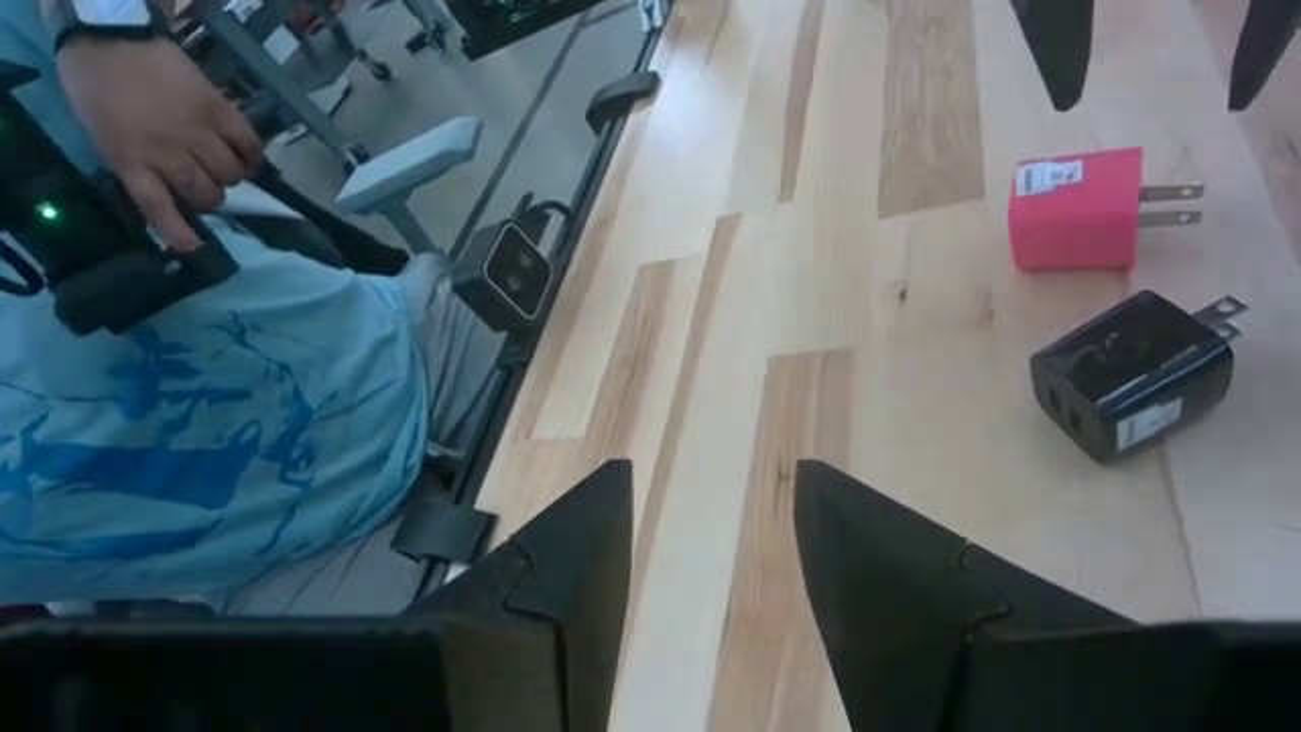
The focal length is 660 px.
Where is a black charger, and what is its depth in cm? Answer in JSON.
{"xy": [1131, 377], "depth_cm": 18.2}
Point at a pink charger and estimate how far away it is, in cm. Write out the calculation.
Position in the image: (1078, 220)
Edges: (1103, 152), (1108, 267)
Size in the image = sqrt((1108 - 1103)^2 + (267 - 152)^2) = 115 px
Physical size: about 4.0 cm
Depth = focal length * physical size / size in the image = 660 * 4.0 / 115 = 23.0 cm
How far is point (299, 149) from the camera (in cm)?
330.9
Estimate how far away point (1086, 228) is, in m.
0.23
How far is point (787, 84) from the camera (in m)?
0.41
